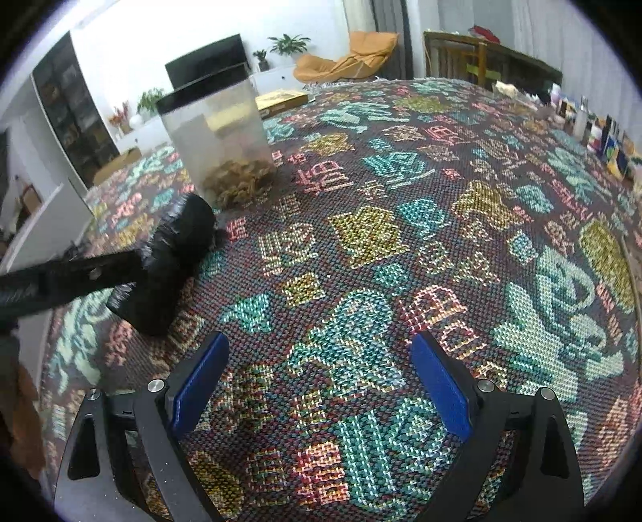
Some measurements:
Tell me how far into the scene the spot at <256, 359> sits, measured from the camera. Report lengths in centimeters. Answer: 12.5 cm
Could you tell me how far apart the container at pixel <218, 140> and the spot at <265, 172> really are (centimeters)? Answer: 5.8 cm
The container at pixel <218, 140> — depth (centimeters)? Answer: 17.0 cm
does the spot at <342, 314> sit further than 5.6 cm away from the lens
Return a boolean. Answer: True
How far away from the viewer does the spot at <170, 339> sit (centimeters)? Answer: 14.0 cm
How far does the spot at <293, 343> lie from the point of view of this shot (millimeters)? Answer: 128 mm
